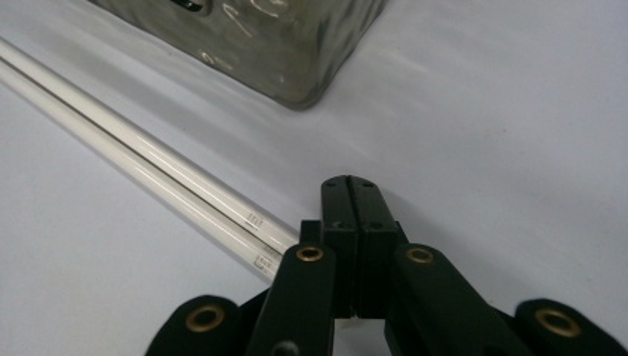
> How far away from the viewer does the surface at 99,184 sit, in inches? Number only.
4.5
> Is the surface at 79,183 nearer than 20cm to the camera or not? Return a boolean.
True
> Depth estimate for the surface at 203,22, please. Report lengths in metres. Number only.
0.108
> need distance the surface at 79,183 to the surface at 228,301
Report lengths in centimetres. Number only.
9.1
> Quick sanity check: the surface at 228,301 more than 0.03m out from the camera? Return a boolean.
True
